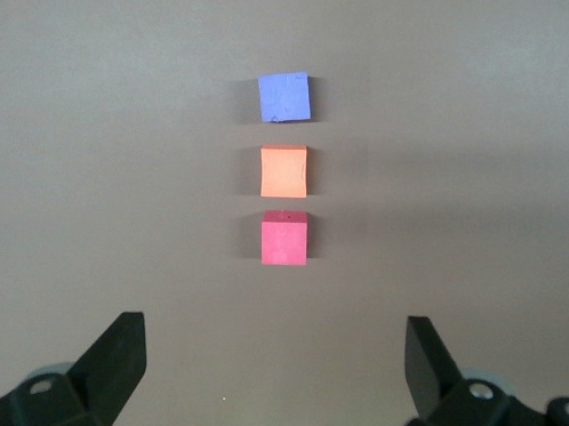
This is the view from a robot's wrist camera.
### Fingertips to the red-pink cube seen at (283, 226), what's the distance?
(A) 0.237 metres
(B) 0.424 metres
(B)

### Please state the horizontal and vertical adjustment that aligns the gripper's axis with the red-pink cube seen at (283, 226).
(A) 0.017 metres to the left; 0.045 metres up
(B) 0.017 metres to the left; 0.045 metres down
(B)

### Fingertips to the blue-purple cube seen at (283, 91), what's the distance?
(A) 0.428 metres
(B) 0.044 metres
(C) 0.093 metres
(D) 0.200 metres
(A)

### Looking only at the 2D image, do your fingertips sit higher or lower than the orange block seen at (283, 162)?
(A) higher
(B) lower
(B)

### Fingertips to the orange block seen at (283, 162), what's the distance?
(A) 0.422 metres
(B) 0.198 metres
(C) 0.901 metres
(A)

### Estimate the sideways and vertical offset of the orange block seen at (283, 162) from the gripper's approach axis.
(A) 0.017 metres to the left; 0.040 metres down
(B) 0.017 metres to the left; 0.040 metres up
(B)

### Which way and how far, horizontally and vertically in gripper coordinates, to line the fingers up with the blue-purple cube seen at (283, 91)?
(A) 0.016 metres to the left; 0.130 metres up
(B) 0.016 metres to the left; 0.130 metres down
(A)

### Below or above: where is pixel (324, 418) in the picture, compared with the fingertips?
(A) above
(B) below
(B)

